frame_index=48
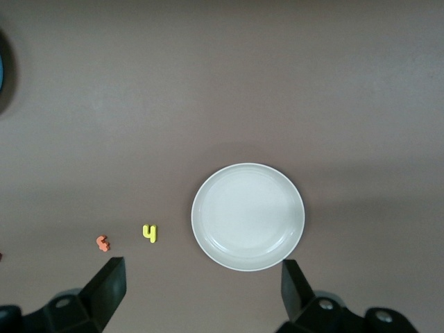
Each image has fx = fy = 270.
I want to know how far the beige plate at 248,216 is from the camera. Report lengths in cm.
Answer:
49.0 centimeters
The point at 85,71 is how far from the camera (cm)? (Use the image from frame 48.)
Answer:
47.0 centimeters
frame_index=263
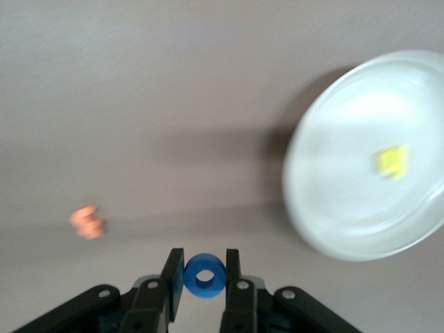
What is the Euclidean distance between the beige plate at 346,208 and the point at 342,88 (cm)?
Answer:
12.3 centimeters
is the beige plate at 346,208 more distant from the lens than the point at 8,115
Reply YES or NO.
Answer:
YES
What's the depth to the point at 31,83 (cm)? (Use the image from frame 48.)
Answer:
47.8 centimeters
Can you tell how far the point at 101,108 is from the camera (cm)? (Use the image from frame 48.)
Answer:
47.8 centimeters
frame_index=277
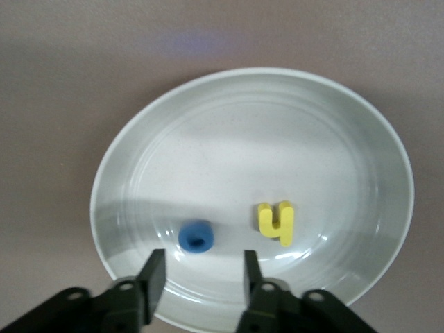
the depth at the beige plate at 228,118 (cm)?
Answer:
15.8 centimeters
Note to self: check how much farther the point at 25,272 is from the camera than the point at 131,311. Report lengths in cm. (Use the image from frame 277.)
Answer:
11.4 centimeters
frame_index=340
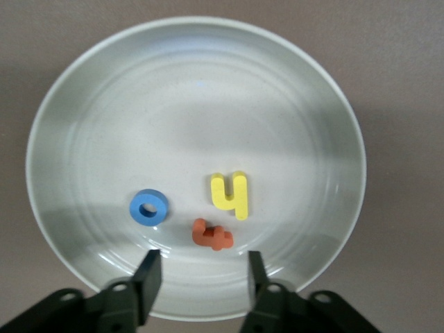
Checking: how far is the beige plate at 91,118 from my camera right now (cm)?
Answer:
15.6 centimeters
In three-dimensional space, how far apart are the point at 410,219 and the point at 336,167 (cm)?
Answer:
8.8 centimeters
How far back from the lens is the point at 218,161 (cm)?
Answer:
17.4 centimeters
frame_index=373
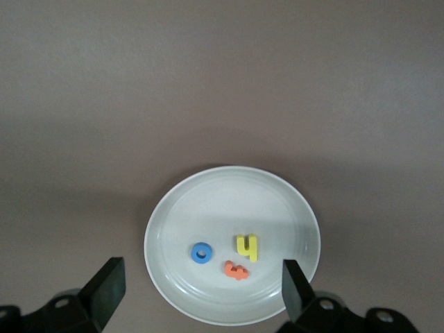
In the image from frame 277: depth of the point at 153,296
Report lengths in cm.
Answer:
13.3 centimeters
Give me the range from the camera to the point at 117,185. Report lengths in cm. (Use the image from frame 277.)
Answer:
16.3 centimeters
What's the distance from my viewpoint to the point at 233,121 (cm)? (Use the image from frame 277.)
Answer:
15.9 centimeters
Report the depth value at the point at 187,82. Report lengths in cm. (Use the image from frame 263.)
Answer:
23.0 centimeters
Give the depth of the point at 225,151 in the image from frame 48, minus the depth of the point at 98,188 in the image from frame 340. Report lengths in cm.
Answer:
30.3 centimeters
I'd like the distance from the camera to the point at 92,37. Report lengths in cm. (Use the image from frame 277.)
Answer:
14.4 centimeters
